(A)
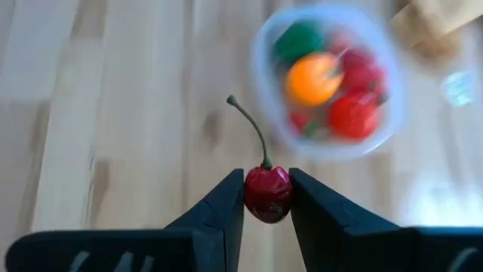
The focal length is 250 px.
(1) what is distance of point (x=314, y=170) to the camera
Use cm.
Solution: 29.9
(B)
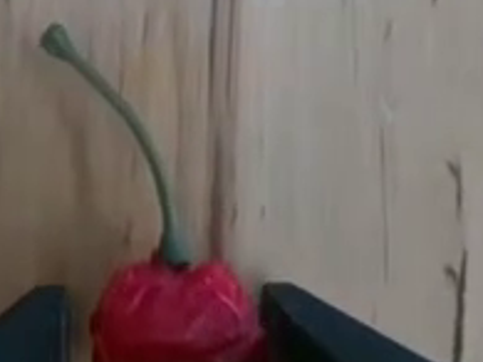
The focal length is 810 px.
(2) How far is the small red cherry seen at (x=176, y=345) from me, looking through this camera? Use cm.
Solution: 9.5
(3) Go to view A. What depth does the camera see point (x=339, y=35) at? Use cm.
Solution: 31.0
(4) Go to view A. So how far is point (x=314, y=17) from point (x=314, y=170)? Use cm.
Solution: 20.1
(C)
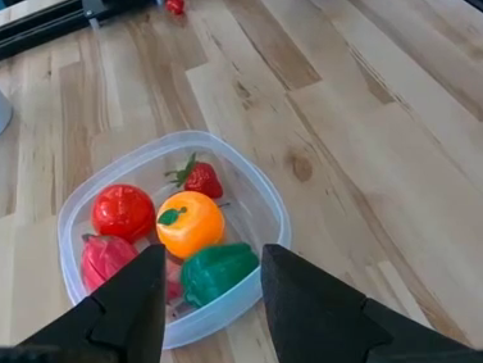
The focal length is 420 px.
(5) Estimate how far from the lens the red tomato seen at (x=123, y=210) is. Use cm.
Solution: 32.6
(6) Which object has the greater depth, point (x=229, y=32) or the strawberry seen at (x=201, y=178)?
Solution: point (x=229, y=32)
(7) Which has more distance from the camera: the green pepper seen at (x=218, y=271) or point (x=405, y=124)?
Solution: point (x=405, y=124)
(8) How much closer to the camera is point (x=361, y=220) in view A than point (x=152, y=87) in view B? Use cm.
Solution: 5.5
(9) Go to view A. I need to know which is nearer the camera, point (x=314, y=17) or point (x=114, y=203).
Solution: point (x=114, y=203)
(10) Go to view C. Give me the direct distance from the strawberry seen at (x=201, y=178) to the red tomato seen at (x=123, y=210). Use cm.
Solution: 7.0
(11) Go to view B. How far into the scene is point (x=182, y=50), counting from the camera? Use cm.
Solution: 11.8
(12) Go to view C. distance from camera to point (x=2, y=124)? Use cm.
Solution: 49.9
